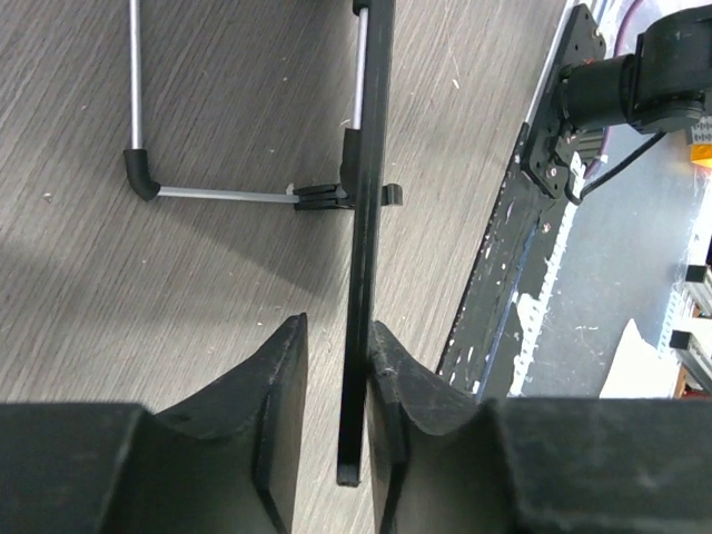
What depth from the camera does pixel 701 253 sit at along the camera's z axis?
2.728 feet

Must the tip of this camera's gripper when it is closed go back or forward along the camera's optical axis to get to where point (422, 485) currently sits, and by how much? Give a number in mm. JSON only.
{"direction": "back", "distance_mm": 96}

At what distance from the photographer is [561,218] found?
514 millimetres

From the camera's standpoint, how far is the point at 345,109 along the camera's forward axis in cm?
32.1

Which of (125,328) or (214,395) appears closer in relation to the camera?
(214,395)

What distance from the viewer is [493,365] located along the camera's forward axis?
45.2 cm

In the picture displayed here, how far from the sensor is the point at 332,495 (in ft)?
1.106

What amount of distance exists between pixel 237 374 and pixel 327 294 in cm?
22.8

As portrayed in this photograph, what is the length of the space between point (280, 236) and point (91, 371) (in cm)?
12.7

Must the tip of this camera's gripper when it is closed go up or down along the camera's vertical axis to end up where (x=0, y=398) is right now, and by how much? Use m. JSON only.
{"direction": "down", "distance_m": 0.040}

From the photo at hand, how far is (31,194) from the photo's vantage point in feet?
0.688

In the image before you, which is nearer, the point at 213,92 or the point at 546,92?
the point at 213,92

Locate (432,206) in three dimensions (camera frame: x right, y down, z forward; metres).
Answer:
(0.060, -0.048, 0.385)

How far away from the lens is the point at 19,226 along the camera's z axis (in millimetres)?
208

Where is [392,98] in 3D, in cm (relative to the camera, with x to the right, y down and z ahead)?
(2.6, -12.2, 35.0)

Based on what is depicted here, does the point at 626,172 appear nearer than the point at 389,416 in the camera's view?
No

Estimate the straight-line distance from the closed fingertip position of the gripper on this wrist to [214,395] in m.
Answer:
0.067

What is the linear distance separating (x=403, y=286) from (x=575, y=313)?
28.4cm

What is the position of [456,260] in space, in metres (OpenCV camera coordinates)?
(0.085, -0.005, 0.409)

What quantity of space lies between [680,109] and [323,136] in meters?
0.299

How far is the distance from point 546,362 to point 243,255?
37.5 cm

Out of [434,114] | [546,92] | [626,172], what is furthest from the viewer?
[626,172]

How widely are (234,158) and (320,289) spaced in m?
0.101

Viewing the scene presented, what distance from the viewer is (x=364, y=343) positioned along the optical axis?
0.116m

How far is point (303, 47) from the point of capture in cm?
29.7

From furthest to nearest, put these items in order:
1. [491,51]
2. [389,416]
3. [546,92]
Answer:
[546,92] > [491,51] > [389,416]

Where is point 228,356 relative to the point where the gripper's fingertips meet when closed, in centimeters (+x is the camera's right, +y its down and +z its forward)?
(-6.7, 3.4, 13.0)
